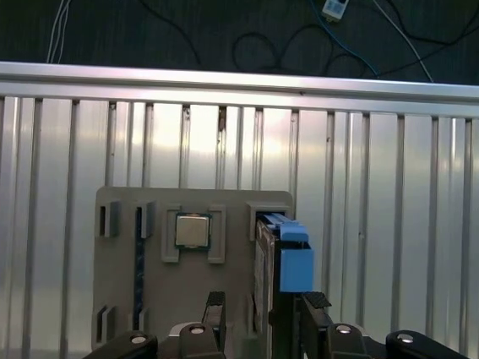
Between the disk and the square CPU chip at (193, 231), which would max() with key set to pixel x return, the disk or the square CPU chip at (193, 231)?
Answer: The disk.
To crop away whatever lies beyond the square CPU chip at (193, 231), on the side opposite the disk, which edge of the image would you trim, left or right?
Answer: Left.
